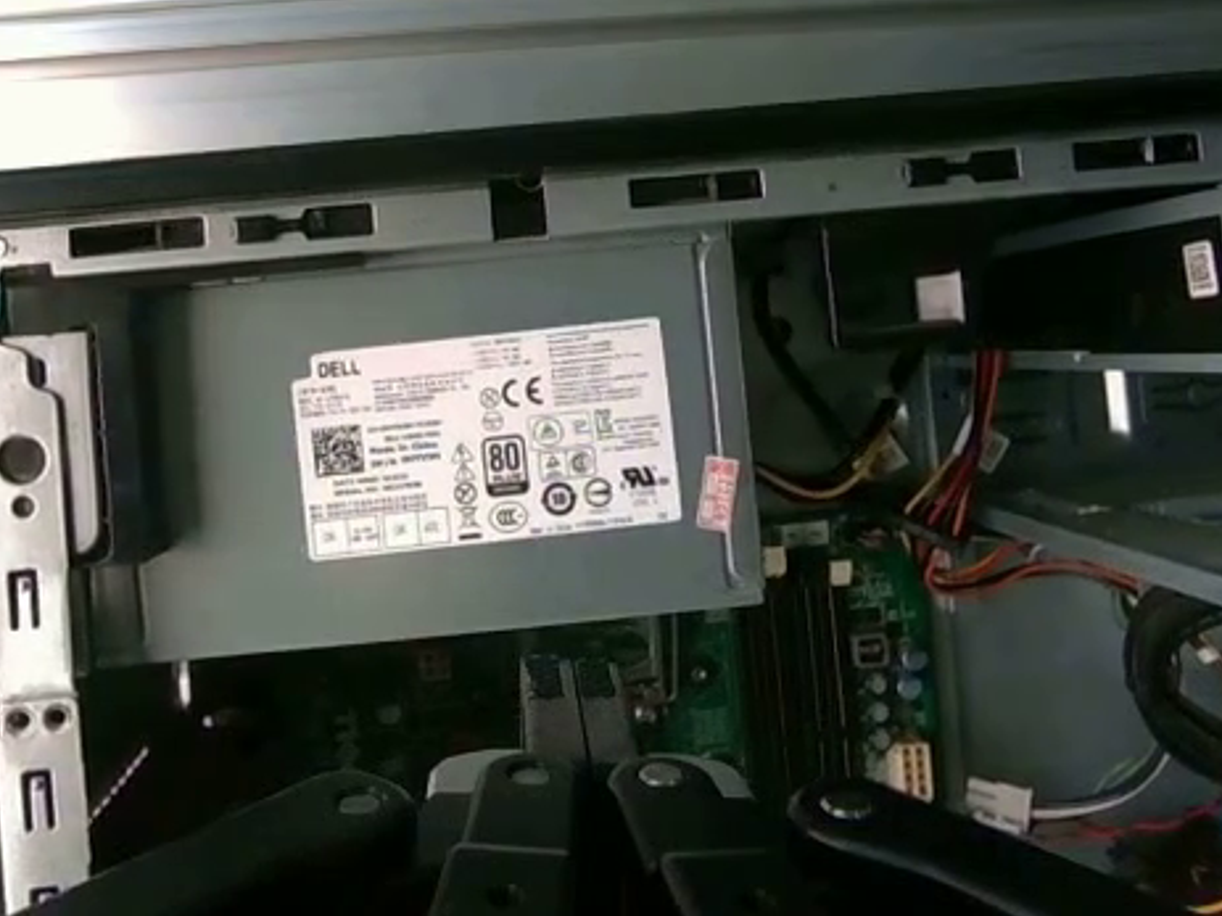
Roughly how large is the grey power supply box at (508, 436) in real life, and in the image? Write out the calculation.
True size ≈ 12.1 cm
Edge pixels: (163, 470), (746, 414)
Size in the image = sqrt((746 - 163)^2 + (470 - 414)^2) = 586 px
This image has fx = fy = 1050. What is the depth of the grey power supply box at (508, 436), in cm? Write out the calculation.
Depth = focal length * true size / size in the image = 1050 * 12.1 / 586 = 21.7 cm
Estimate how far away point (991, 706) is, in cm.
36.2
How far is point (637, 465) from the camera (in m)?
0.217
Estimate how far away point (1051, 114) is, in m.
0.213
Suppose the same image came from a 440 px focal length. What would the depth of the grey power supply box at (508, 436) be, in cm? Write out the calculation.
Depth = focal length * true size / size in the image = 440 * 12.1 / 586 = 9.1 cm
